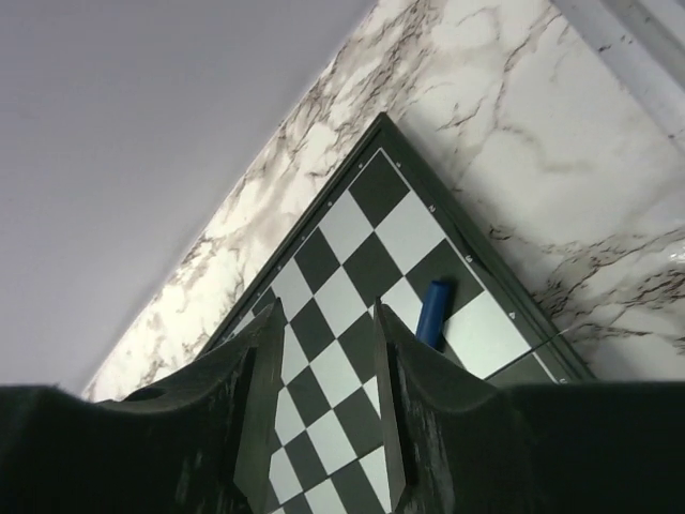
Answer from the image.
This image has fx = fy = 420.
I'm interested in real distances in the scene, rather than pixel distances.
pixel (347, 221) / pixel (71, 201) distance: 23.1 centimetres
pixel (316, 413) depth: 30.2 centimetres
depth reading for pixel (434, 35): 25.2 centimetres
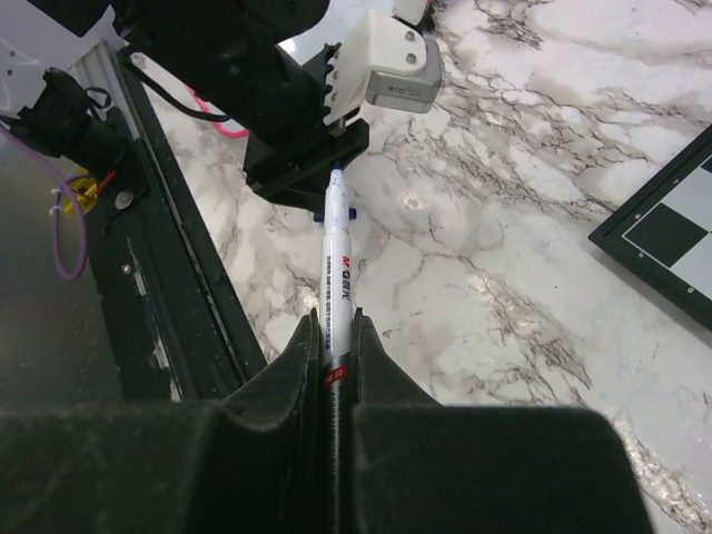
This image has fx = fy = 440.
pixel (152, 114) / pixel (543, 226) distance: 54.6 centimetres
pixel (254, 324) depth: 42.0 centimetres
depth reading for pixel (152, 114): 61.4 centimetres
